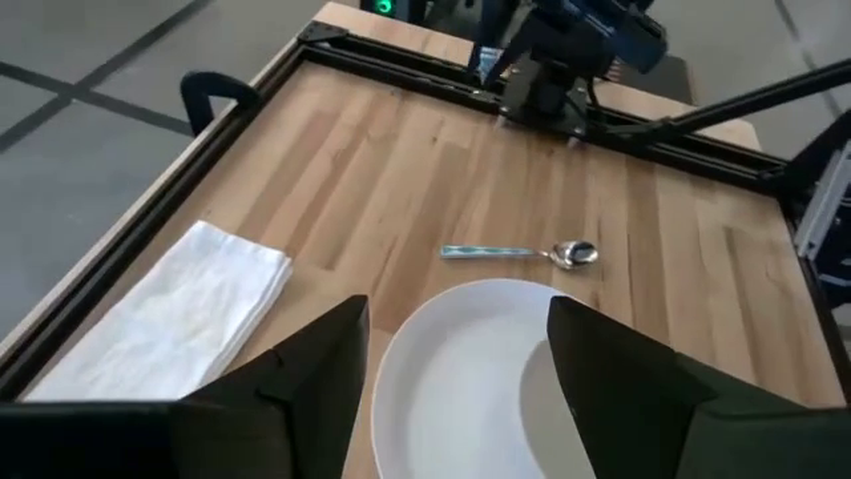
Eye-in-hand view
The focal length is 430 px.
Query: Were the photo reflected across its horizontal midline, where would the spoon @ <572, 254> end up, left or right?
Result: right
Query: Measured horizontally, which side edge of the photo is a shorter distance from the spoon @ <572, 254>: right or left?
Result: right
